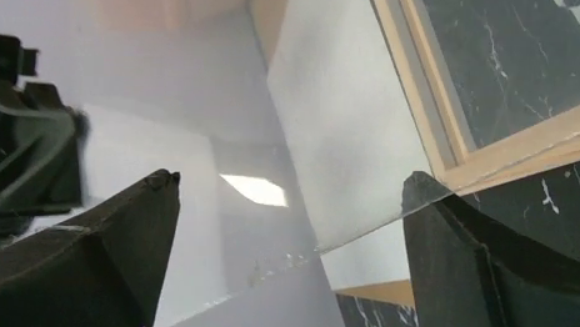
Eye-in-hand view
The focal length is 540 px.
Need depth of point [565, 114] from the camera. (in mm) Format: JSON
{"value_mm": 213}
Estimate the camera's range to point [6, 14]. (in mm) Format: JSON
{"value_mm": 780}
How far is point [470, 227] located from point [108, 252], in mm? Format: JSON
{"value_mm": 66}
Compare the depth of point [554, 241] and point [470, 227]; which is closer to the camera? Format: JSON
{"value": "point [470, 227]"}
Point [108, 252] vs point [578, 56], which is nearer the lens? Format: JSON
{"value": "point [108, 252]"}
